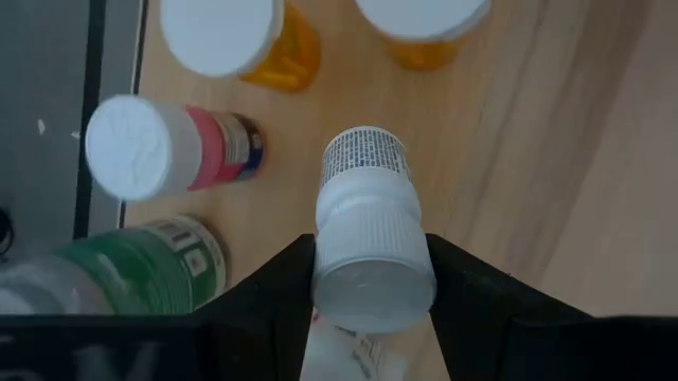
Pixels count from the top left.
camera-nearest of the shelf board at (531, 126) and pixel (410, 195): pixel (410, 195)
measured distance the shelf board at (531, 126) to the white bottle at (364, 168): 14.2cm
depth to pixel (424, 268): 8.4cm
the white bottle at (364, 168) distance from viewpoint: 10.7cm
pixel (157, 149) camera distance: 11.9cm
